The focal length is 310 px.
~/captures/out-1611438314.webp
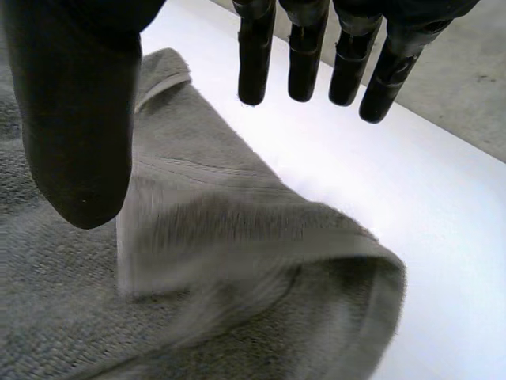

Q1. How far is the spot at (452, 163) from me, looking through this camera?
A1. 53.0 cm

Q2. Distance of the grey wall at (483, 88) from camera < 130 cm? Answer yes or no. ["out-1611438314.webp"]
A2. yes

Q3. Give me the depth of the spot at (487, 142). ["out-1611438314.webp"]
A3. 59.1 cm

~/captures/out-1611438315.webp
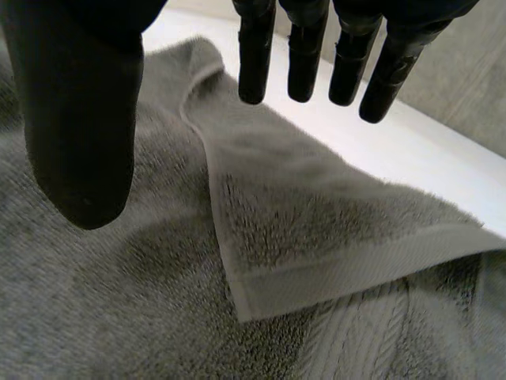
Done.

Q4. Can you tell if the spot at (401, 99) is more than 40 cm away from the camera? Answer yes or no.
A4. yes

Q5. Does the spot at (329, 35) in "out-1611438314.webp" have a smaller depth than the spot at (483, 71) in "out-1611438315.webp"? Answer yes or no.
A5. no

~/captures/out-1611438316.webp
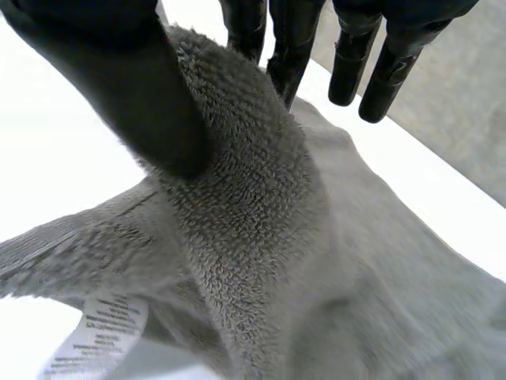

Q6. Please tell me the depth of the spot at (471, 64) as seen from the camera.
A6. 58.5 cm

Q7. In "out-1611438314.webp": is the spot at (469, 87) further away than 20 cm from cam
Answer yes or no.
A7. yes

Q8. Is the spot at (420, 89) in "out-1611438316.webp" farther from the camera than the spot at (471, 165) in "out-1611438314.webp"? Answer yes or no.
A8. yes

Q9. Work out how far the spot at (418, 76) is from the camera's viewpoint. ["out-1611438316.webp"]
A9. 67.0 cm

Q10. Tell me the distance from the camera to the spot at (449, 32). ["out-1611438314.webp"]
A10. 55.6 cm

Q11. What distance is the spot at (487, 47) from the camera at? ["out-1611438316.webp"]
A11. 56.4 cm

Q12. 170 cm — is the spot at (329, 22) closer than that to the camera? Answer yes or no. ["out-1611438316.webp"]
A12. yes

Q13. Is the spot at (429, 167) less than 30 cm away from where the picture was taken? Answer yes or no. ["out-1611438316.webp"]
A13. no

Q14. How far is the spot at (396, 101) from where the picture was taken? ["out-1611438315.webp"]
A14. 64.7 cm

